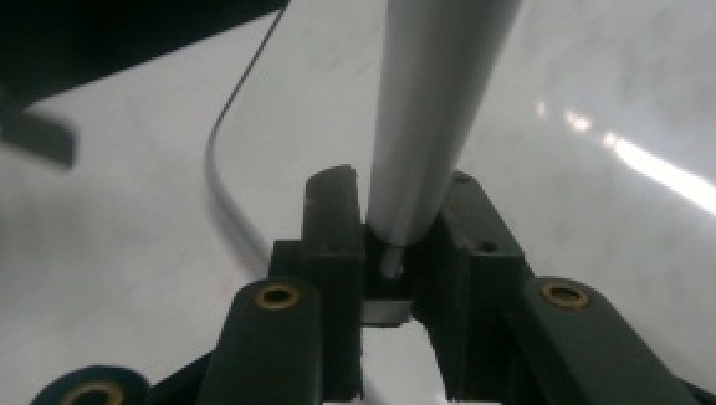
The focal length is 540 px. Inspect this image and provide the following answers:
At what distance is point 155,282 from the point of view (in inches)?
11.31

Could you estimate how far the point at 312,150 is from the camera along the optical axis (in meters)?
0.246

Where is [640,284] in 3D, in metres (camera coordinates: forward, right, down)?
(0.147, 0.075, 0.022)

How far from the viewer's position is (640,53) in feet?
0.529

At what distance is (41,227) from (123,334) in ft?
0.377

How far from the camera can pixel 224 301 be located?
272mm

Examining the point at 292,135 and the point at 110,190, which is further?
the point at 110,190

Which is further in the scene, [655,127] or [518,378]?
[655,127]

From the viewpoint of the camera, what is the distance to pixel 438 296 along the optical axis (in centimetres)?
8.2

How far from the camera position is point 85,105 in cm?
42.7

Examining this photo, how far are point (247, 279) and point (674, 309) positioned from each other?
196 millimetres

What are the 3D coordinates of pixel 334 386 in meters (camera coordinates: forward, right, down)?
(0.076, -0.003, 0.025)

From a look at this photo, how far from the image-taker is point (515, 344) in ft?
0.243

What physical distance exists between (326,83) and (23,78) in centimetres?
35.0

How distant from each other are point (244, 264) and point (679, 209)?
206mm

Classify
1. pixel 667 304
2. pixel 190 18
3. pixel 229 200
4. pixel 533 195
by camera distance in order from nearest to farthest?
pixel 667 304 < pixel 533 195 < pixel 229 200 < pixel 190 18

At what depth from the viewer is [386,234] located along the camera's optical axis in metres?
0.085
